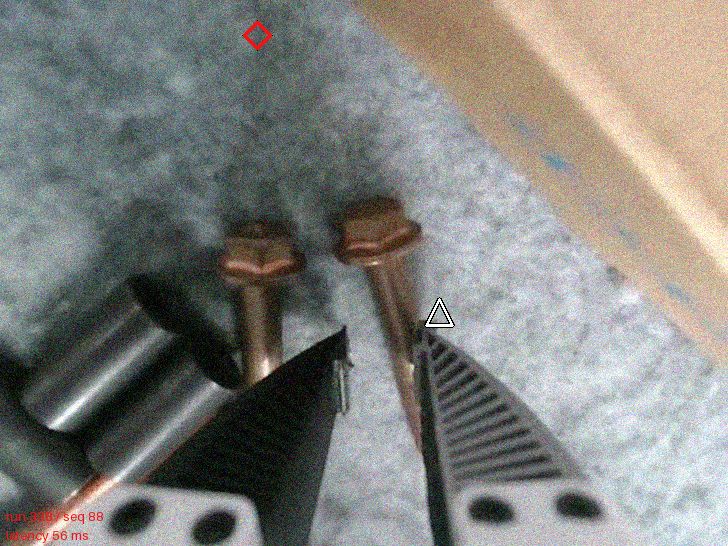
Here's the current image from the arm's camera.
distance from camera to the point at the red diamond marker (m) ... 0.106
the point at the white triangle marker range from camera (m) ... 0.133
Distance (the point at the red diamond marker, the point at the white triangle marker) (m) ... 0.077
